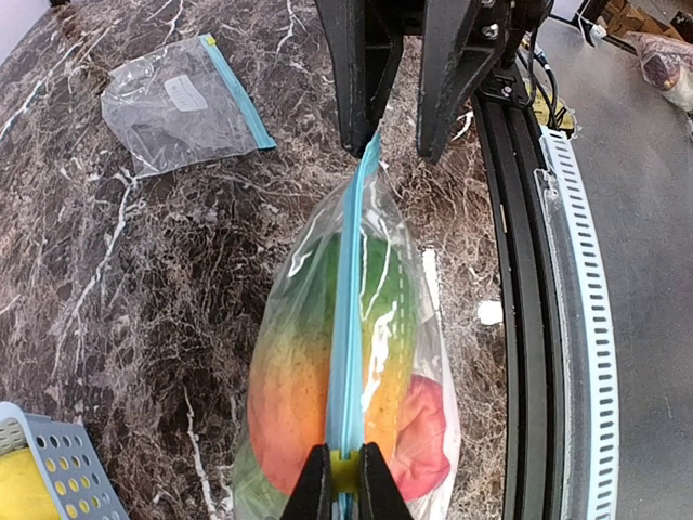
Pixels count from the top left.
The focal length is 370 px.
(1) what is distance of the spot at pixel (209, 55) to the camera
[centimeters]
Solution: 35.7
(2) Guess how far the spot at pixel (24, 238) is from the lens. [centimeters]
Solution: 26.8
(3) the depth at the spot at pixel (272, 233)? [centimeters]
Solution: 29.1
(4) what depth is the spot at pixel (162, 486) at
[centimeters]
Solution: 21.1
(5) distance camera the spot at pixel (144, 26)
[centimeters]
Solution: 39.3
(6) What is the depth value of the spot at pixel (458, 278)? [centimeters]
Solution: 28.9
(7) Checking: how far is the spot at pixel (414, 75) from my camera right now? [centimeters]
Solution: 38.0
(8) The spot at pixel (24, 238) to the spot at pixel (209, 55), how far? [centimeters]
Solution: 27.6
